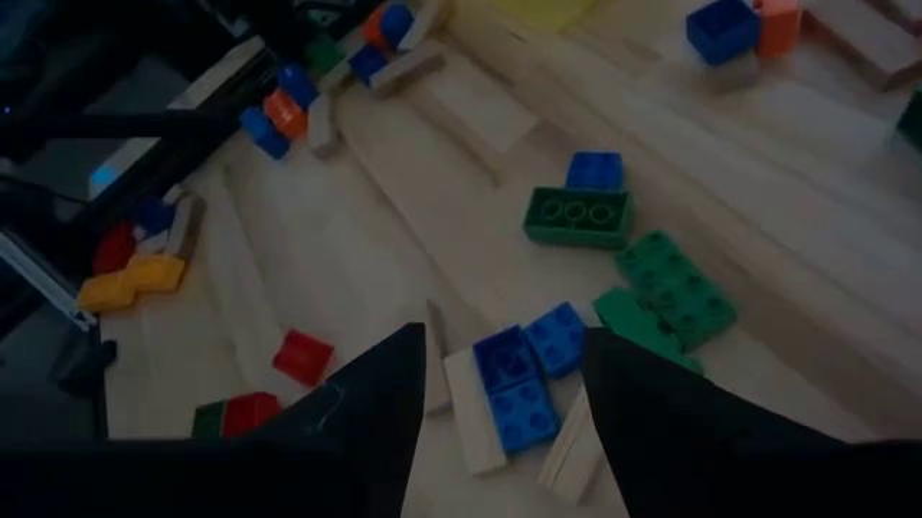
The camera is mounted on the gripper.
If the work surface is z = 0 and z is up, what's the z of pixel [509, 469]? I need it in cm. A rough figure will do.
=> roughly 0 centimetres
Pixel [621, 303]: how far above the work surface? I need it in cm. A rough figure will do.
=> roughly 3 centimetres
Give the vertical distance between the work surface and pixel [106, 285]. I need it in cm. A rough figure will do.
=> roughly 2 centimetres
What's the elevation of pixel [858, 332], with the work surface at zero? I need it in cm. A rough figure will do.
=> roughly 0 centimetres
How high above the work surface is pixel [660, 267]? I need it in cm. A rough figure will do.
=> roughly 2 centimetres
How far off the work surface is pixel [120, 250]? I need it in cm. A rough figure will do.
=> roughly 2 centimetres
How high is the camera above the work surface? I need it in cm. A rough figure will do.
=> roughly 28 centimetres
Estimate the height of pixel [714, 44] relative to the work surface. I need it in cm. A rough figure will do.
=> roughly 3 centimetres
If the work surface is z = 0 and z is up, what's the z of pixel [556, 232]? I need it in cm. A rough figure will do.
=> roughly 2 centimetres
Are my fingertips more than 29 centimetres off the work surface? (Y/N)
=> N
